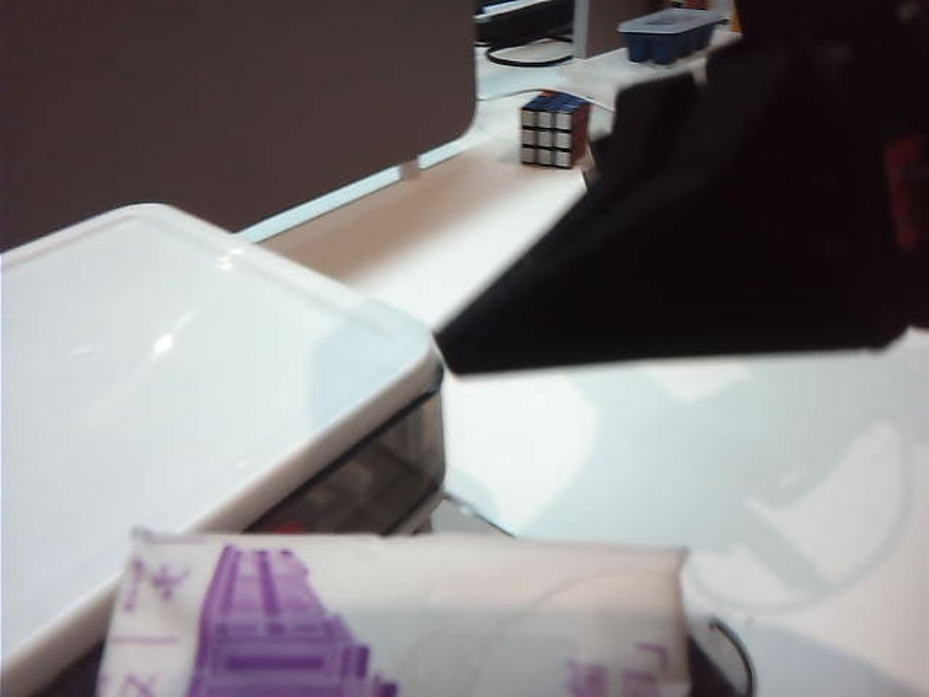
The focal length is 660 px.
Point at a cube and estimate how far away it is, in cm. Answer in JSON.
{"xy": [553, 119], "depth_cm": 68.4}
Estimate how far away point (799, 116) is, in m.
0.12
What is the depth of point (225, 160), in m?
0.51
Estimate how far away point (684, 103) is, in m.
0.15
